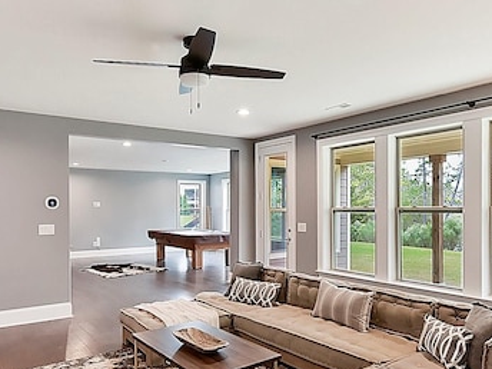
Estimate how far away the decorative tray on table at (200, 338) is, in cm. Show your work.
Endpoints: (176, 330), (220, 351)
Real size ≈ 33.3 cm
Size in the image = sqrt((220 - 176)^2 + (351 - 330)^2) = 49 px
Focal length ≈ 420 px
Depth = focal length * real size / size in the image = 420 * 33.3 / 49 = 285.4 cm
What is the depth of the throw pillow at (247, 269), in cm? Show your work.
Endpoints: (231, 270), (262, 271)
Real size ≈ 33.8 cm
Size in the image = sqrt((262 - 231)^2 + (271 - 270)^2) = 31 px
Depth = focal length * real size / size in the image = 420 * 33.8 / 31 = 457.9 cm
